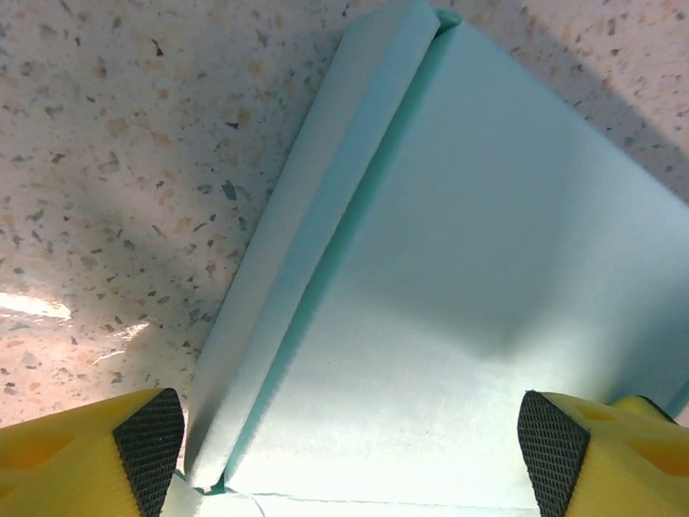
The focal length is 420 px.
The estimated depth of the point at (138, 232) from the camera is 10.2 centimeters.
From where the picture was taken, the point at (304, 428) is about 9.0 centimeters away.
The direct distance between the point at (138, 232) and the point at (374, 372) works out to 6.6 centimeters.
The direct distance between the point at (154, 479) and the point at (643, 24) works out to 18.2 centimeters.
